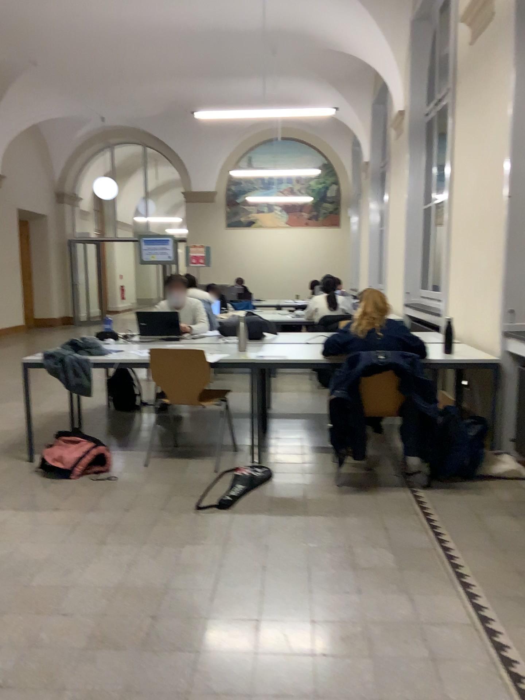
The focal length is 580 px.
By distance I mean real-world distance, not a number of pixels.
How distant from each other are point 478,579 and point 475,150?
312 cm

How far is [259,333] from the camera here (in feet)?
15.9

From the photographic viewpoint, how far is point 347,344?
3.63 m

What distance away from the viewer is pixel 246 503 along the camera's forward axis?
10.6 feet

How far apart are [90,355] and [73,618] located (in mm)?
2122

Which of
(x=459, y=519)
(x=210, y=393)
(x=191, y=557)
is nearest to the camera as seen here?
(x=191, y=557)

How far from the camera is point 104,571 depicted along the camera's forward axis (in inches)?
98.5

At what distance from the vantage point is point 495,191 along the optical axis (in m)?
3.74

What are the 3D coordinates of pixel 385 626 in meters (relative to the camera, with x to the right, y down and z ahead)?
(0.45, 1.04, 2.12)

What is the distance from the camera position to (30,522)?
9.87 feet

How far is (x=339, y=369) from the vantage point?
358cm

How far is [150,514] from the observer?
10.1 feet

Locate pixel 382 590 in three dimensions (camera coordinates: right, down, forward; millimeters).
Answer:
(492, 1005, 2350)

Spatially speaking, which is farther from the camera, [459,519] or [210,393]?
[210,393]

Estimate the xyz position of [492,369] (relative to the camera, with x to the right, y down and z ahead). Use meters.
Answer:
(1.53, 0.18, 3.86)

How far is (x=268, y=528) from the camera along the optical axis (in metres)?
2.92

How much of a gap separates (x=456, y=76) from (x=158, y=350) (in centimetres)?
328

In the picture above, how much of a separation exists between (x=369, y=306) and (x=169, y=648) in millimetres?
2304

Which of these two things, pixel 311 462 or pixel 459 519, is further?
pixel 311 462

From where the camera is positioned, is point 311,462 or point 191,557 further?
point 311,462

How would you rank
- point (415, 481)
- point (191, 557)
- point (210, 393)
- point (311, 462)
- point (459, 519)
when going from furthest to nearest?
point (210, 393), point (311, 462), point (415, 481), point (459, 519), point (191, 557)

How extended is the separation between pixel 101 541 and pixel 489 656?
5.73 feet

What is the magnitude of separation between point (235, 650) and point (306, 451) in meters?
2.23
